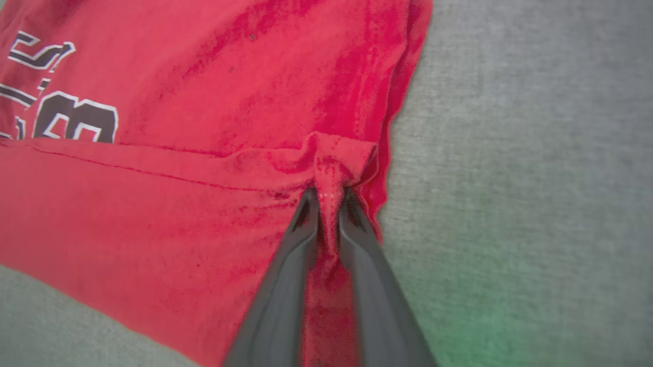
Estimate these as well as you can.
So how far is point column 468, row 237 from point column 310, row 164?
A: 6 cm
B: 54 cm
C: 13 cm
D: 26 cm
A

From where this photo was taken, how far away is point column 468, row 237?
A: 12 cm
B: 6 cm
C: 8 cm
C

Who's closer to the camera, point column 445, row 159 or point column 315, row 31?
A: point column 315, row 31
B: point column 445, row 159
B

